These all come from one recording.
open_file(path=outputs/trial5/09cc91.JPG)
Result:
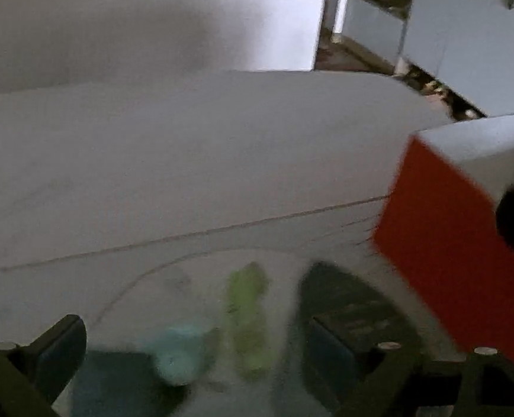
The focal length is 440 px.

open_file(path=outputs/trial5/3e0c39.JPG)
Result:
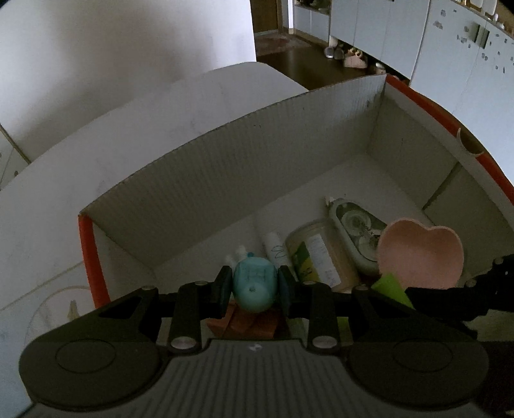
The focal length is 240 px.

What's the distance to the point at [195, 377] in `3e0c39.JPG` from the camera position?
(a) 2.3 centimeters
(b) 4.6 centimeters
b
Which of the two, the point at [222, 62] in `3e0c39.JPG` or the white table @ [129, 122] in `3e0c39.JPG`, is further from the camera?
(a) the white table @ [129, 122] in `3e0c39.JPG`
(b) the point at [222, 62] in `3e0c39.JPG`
b
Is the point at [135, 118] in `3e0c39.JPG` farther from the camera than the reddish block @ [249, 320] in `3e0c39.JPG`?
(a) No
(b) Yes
b
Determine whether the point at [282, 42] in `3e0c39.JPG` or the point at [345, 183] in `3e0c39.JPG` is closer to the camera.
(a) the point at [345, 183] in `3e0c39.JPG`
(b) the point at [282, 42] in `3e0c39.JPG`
a
